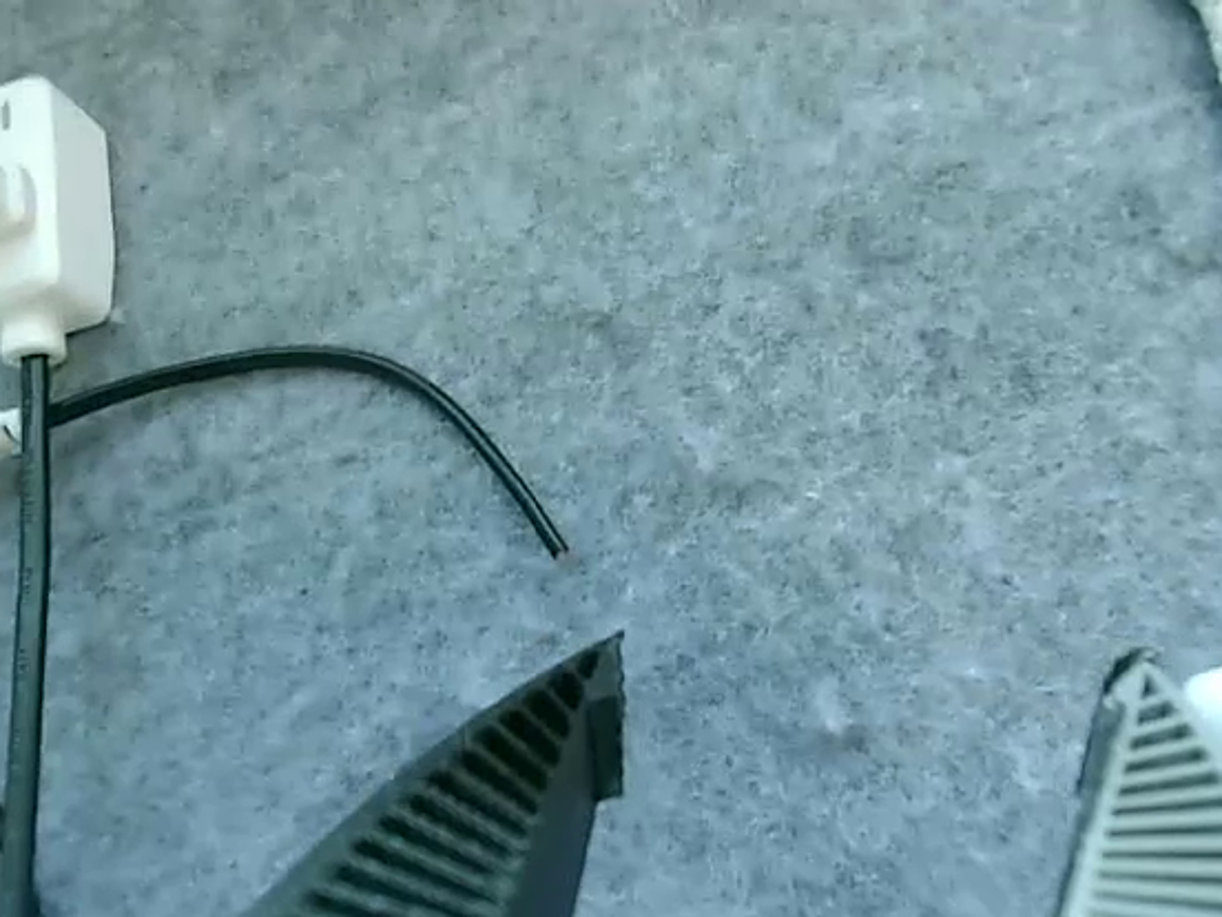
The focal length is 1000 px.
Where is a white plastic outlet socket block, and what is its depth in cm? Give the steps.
Position in the image: (40, 187)
Edge pixels: (42, 78), (42, 353)
Apparent span = 353 - 78 = 275 px
Real span ≈ 5.9 cm
Depth = focal length * real span / apparent span = 1000 * 5.9 / 275 = 21.5 cm
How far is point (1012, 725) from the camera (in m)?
0.17
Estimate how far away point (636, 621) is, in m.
0.18
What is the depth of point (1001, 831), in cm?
16.7
